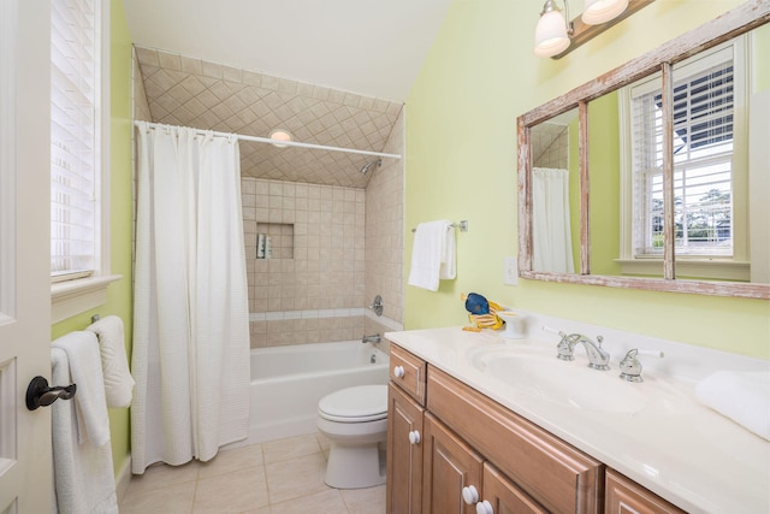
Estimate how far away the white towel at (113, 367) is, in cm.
107.3
